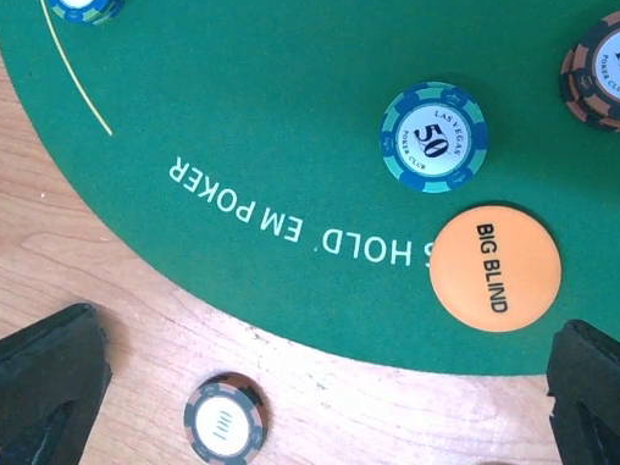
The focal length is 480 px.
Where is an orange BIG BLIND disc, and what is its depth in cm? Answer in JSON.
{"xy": [493, 256], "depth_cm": 18.5}
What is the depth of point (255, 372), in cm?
21.8
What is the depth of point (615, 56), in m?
0.168
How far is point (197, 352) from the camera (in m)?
0.226
